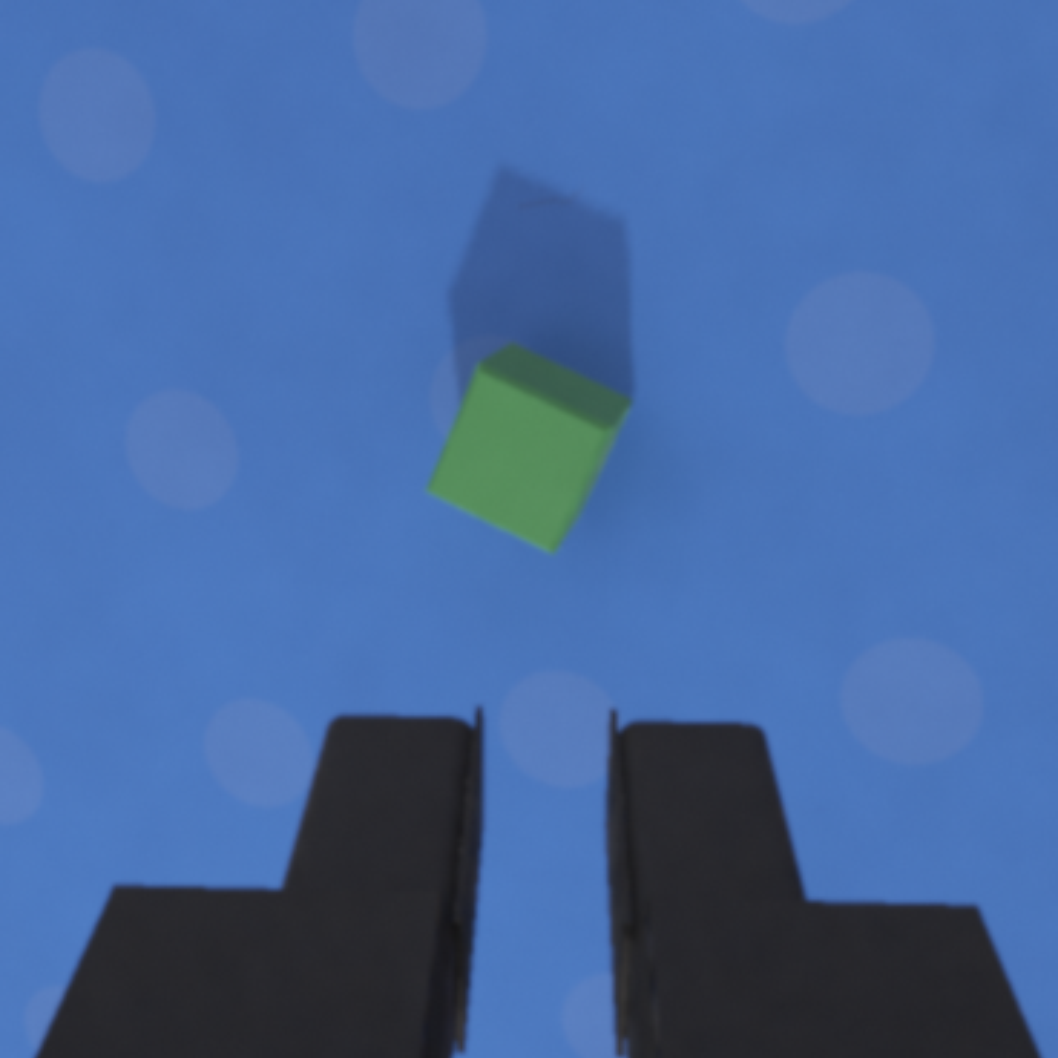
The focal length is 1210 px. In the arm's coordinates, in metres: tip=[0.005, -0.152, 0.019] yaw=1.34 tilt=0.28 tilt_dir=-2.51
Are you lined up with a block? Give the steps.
Block: pixel (527, 447)
Spot straight below the gripper: (665, 503)
Gap right in the image ≈ -0.018 m
Gap up in the image ≈ 0.013 m
Image right, in the arm's axes = (cos(yaw), sin(yaw)) = (cos(1.34), sin(1.34)) = (0.229, 0.973)
Image up, in the arm's axes = (-sin(yaw), cos(yaw)) = (-0.973, 0.229)
Move = gap right · image right + gap up · image up = -0.018 · (0.229, 0.973) + 0.013 · (-0.973, 0.229) = (-0.017, -0.015) m
New position = tip + move = (0.005, -0.152) + (-0.017, -0.015) = (-0.012, -0.167) m
Length of the move = √((-0.017)² + (-0.015)²) = 0.023 m
Lined up (within 0.02 m)? 0.023 ≥ 0.02, so no
